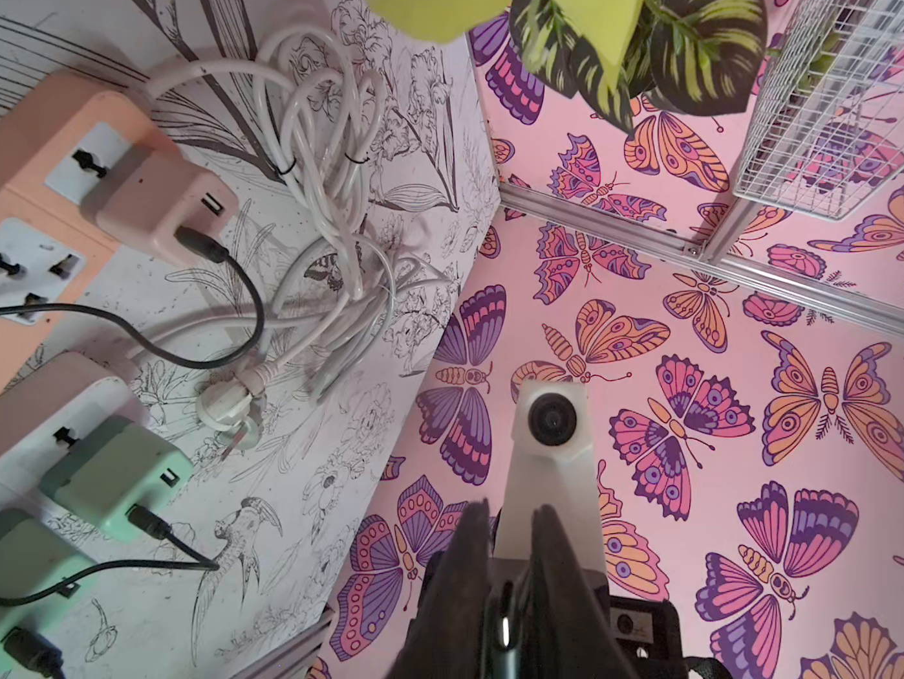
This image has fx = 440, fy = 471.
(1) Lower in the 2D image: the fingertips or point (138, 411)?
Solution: the fingertips
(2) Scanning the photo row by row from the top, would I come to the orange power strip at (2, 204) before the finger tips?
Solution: yes
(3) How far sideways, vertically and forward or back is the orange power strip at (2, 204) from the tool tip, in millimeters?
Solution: 200 to the left, then 37 up, then 102 forward
